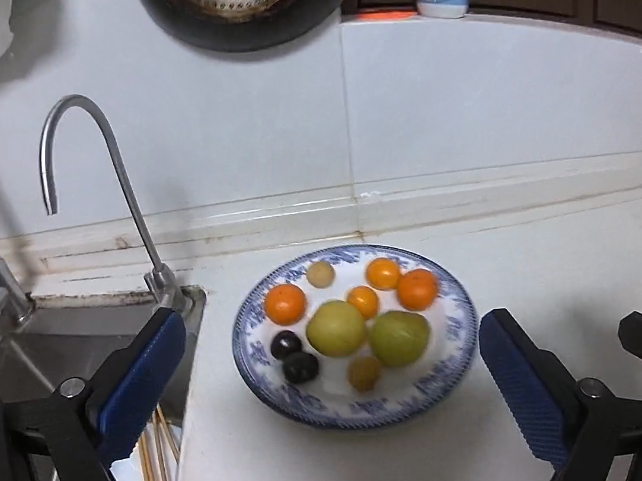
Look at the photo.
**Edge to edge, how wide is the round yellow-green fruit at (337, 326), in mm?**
46

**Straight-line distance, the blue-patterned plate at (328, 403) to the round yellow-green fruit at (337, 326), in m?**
0.062

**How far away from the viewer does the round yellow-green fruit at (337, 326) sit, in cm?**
27.5

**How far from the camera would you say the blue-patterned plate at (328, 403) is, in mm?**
245

